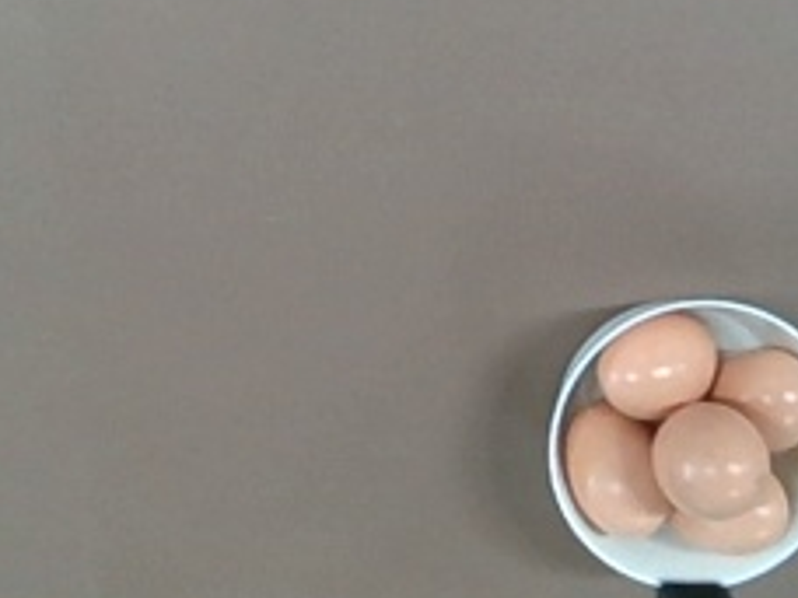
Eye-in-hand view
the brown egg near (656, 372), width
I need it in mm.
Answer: 35 mm
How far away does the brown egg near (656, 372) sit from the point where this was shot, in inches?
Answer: 20.8 in
